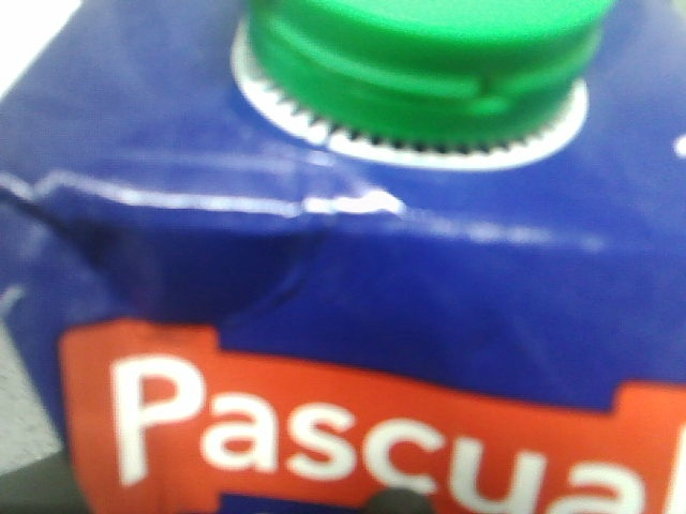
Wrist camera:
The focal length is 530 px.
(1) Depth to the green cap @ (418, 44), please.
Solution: 33 mm.
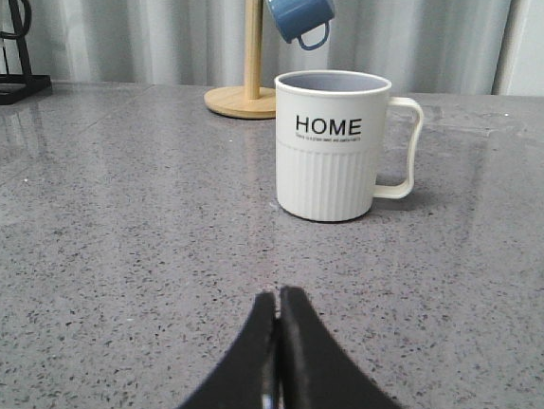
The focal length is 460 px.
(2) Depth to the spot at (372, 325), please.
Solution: 233 mm.
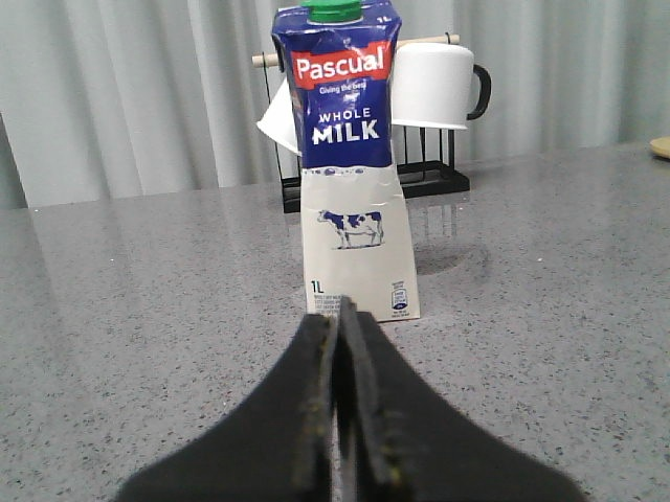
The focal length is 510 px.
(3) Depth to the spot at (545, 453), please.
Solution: 224 mm.
